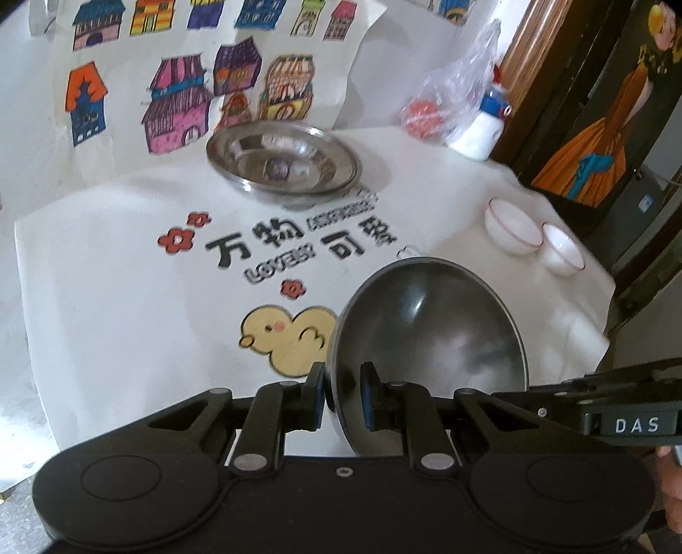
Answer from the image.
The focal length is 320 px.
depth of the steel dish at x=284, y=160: 33.2 cm
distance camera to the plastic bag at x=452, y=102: 43.2 cm
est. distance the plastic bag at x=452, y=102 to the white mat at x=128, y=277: 50.9 cm
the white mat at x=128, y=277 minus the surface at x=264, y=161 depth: -11.9 cm
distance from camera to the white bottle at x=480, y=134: 48.3 cm
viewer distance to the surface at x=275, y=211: 28.8 cm
